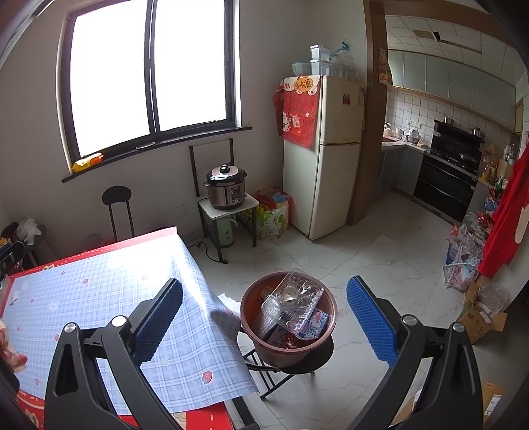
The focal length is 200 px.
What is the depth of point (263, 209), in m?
1.736
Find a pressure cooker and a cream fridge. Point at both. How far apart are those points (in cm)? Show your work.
Pressure cooker: at (225, 190), depth ≈ 134.1 cm
Cream fridge: at (326, 155), depth ≈ 137.1 cm
Gap in the image plane ≈ 75.1 cm
Depth gap = 137.1 - 134.1 = 3.0 cm
Distance = √(gap in the image plane² + depth gap²) = √(75.1² + 3.0²) = 75.2 cm
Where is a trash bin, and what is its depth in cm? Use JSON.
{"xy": [326, 322], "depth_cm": 48.5}
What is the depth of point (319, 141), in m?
1.334
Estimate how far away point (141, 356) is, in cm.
6.0
